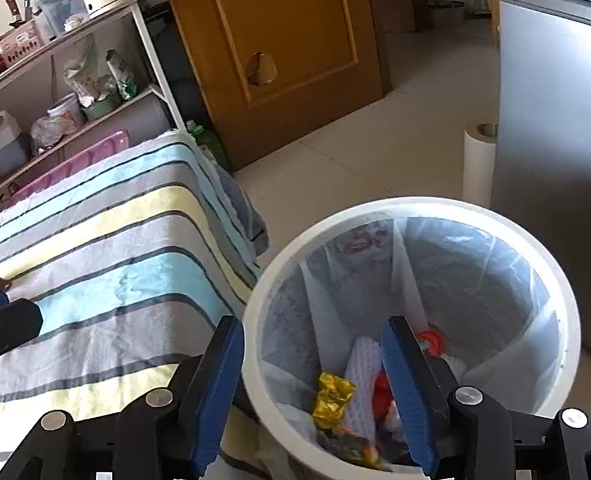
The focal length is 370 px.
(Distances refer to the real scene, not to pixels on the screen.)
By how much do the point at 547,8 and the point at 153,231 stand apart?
21.45 inches

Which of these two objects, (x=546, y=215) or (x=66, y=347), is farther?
(x=546, y=215)

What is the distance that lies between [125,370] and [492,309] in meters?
0.317

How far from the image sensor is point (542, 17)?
34.3 centimetres

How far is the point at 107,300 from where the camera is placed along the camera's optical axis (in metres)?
0.255

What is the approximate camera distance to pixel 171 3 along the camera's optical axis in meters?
0.931

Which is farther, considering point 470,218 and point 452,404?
point 470,218

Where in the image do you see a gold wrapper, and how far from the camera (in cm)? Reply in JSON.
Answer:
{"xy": [334, 399], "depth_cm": 30.0}

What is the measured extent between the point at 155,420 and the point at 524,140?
24.13 inches

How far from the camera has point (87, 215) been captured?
365 mm

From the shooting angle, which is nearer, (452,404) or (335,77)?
(452,404)

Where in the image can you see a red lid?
(430, 342)

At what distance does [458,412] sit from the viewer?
7.1 cm

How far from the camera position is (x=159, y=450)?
62mm

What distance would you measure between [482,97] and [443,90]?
0.199m

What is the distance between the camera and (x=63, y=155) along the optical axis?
3.817 feet

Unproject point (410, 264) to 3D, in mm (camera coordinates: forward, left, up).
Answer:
(350, -113, -25)

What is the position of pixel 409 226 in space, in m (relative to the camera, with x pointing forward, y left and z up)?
(0.327, -0.104, 0.012)

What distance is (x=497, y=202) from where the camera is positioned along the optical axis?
62.2 cm
